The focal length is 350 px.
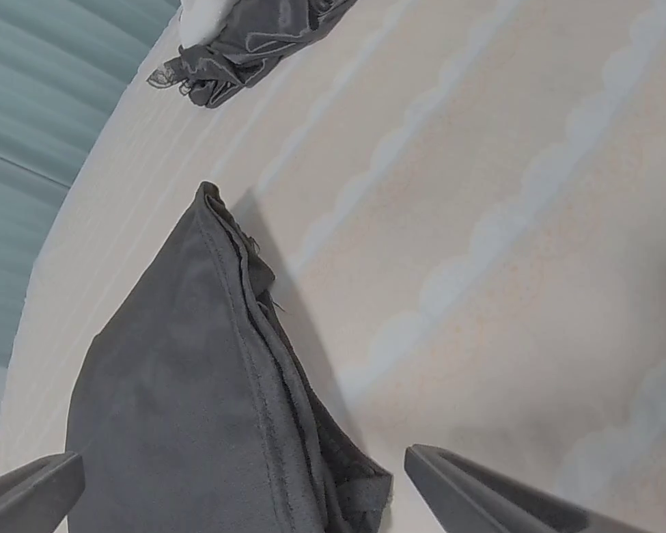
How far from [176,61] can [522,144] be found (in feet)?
1.206

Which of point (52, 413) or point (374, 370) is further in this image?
point (52, 413)

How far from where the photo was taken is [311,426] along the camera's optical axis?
5.06 inches

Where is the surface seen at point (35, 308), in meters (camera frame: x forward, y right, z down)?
(0.783, -0.847, 0.120)

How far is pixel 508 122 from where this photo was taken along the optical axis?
142 mm

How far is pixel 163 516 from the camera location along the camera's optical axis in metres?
0.148

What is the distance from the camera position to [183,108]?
43.2cm

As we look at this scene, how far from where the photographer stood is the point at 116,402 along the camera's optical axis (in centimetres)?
22.2

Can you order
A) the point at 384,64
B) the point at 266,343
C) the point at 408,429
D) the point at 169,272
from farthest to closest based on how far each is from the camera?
the point at 169,272 → the point at 384,64 → the point at 266,343 → the point at 408,429

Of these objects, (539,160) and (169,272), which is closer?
(539,160)

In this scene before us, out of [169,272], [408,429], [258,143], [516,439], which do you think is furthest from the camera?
[258,143]

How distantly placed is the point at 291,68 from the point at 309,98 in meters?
0.059

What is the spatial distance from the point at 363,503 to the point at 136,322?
0.698 feet

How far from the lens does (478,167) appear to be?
14.5cm

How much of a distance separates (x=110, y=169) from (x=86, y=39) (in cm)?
98.4

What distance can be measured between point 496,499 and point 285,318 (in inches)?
5.25

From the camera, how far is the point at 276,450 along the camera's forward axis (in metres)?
0.123

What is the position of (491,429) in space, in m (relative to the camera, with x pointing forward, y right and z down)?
(0.108, 0.053, 0.050)

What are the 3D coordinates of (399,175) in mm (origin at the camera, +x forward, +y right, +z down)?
(169, 32, -42)

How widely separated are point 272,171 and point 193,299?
10.2 centimetres

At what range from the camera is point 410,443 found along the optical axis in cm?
12.1

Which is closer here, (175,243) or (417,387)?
(417,387)

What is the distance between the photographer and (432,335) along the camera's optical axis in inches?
5.21
